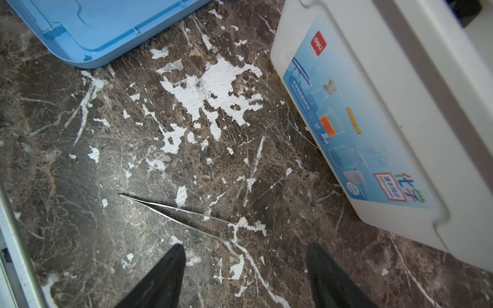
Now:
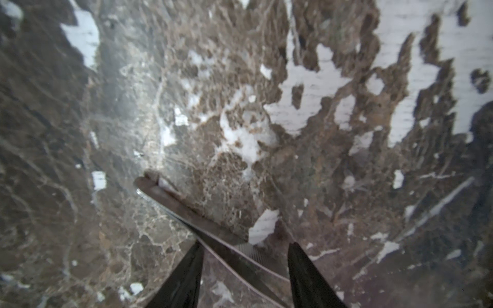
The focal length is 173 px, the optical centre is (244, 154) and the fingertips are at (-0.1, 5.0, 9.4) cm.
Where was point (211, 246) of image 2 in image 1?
[158, 209]
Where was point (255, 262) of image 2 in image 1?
[187, 211]
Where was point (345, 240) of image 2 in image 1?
[225, 186]
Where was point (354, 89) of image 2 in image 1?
[190, 130]
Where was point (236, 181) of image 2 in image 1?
[160, 180]
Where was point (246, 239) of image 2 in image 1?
[175, 205]
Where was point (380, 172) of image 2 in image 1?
[220, 151]
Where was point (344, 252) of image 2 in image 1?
[228, 193]
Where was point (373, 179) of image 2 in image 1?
[219, 155]
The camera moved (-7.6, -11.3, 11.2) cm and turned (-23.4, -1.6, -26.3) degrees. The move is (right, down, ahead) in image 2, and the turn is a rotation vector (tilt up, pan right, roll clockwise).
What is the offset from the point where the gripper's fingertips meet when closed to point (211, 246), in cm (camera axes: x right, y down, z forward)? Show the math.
Match in image 1: (158, 209)
Lens distortion: small
Without the rotation = (158, 209) rotated by (23.4, 1.6, 26.3) degrees = (165, 97)
Parallax in y = 97 - 246 = -149 px
Pixels from centre = 97 - 154 = -57 px
Depth = (focal length · move down - pixels from centre · move ahead) / parallax = (173 · (-11.3) - (-57) · 11.2) / (-149) = (-1954.9 - (-638.4)) / (-149) = -1316.5 / (-149) = 8.8 cm
Right of the camera ≈ -1.7 cm
Down from the camera ≈ 4.4 cm
From the fingertips = (right, down, depth) - fingertips = (-1.7, 4.4, 8.8) - (-0.1, 5.0, 9.4) = (-1.6, -0.6, -0.6) cm
If I closed now, would that point be between the fingertips? yes
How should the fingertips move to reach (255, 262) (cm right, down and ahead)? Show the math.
Match in image 1: (187, 211)
Lens distortion: small
Without the rotation = (187, 211) rotated by (23.4, 1.6, 26.3) degrees = (190, 112)
Parallax in y = 112 - 262 = -150 px
Pixels from centre = 112 - 154 = -42 px
Depth = (focal length · move down - pixels from centre · move ahead) / parallax = (173 · (-11.3) - (-42) · 11.2) / (-150) = (-1954.9 - (-470.4)) / (-150) = -1484.5 / (-150) = 9.9 cm
Right of the camera ≈ 0.6 cm
Down from the camera ≈ 5.8 cm
From the fingertips = (right, down, depth) - fingertips = (0.6, 5.8, 9.9) - (-0.1, 5.0, 9.4) = (0.7, 0.8, 0.5) cm
If I closed now, would that point be between the fingertips? yes
